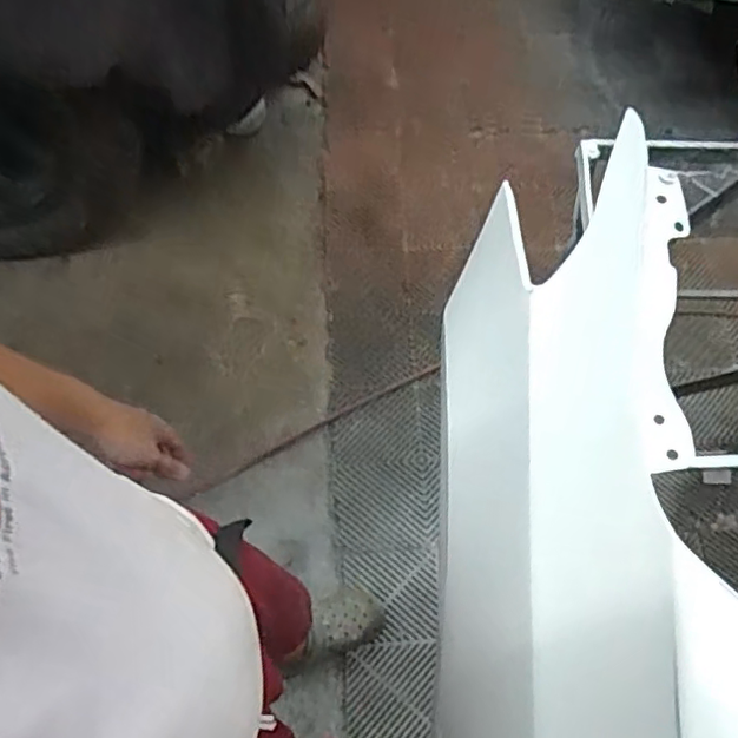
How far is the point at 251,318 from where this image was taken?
1.841m

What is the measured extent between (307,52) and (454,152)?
18.16 inches

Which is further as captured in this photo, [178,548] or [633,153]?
[633,153]

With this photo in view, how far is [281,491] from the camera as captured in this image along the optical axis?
1.603m

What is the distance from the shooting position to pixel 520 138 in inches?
82.64

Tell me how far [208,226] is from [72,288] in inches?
13.43

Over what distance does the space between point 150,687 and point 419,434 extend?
4.127ft

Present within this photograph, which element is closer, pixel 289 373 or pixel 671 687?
pixel 671 687

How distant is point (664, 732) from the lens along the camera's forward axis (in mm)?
433

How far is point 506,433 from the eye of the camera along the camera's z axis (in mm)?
846

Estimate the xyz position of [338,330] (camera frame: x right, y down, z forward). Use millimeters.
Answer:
(-58, -84, 1839)

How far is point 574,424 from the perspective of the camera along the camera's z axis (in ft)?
1.981

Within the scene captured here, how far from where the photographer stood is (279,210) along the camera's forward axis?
1.911 m

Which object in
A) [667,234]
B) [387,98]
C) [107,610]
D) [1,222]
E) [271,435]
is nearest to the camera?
[107,610]

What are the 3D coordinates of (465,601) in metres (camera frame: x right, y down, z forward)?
(0.116, 0.278, 0.801)

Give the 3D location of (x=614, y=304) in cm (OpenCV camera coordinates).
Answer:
(22.9, -5.8, 63.3)

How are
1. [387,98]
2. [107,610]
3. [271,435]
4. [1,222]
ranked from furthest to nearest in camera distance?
[387,98]
[1,222]
[271,435]
[107,610]

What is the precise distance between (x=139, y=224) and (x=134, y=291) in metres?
0.166

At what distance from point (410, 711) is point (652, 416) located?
102.6cm

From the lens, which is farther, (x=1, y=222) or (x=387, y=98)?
(x=387, y=98)

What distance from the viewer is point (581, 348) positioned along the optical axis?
634mm

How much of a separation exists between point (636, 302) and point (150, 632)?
1.557ft

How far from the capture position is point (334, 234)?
78.49 inches
